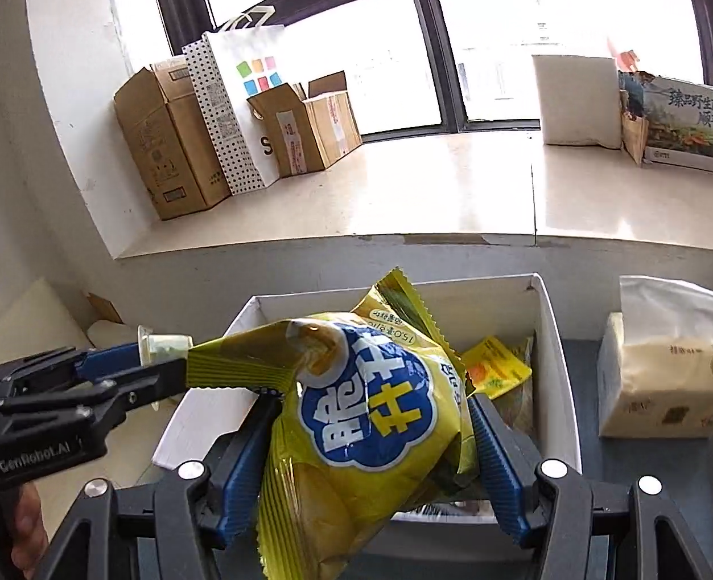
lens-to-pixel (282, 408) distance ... 94 millimeters.
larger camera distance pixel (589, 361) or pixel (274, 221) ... Pixel (274, 221).
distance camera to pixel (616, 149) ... 475 millimeters.
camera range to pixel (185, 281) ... 623 millimeters.
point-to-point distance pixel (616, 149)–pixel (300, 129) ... 636 millimeters.
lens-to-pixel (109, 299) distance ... 929 millimeters.
